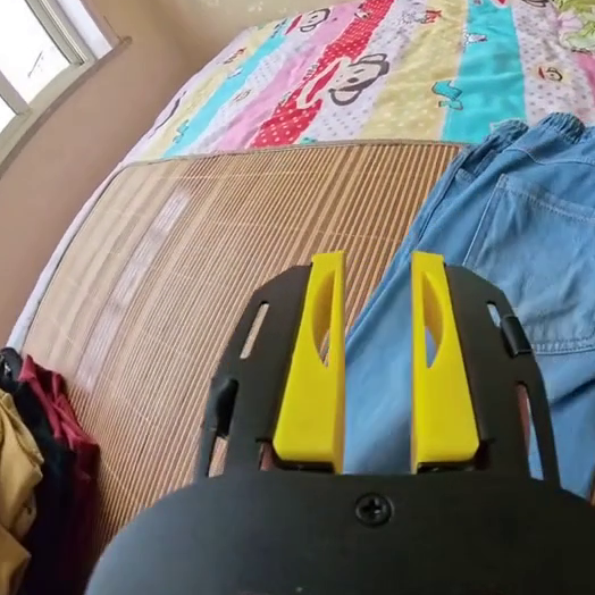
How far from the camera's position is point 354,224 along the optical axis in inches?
13.47

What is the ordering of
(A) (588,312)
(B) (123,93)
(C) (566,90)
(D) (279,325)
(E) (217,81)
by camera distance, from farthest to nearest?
(B) (123,93)
(E) (217,81)
(C) (566,90)
(A) (588,312)
(D) (279,325)

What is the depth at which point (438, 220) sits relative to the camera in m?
0.276

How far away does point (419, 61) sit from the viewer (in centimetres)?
43.6

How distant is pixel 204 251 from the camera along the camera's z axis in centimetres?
45.1

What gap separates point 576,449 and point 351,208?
32.4cm

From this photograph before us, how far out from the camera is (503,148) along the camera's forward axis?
26.9 cm

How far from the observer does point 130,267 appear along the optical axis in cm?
54.3

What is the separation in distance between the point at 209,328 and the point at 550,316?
0.353 m

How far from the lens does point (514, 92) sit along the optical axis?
31.6cm

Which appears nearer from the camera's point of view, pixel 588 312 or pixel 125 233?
pixel 588 312

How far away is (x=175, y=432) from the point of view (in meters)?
0.343

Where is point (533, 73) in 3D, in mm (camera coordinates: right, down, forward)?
(349, -349, 317)

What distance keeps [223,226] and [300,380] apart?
1.356 feet

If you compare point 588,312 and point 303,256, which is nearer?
point 588,312

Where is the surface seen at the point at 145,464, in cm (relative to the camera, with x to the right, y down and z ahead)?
(-19.1, 20.1, 34.6)

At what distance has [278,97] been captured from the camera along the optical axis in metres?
0.582

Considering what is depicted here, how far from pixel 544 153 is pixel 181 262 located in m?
0.490

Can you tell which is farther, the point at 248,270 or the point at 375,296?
the point at 248,270

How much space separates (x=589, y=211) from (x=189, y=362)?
451 mm

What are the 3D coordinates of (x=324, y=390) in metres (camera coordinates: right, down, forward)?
(0.006, 0.022, 0.074)

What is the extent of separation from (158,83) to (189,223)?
3.860 feet

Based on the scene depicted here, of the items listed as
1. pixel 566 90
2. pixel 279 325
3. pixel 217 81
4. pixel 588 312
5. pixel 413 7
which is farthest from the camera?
pixel 217 81
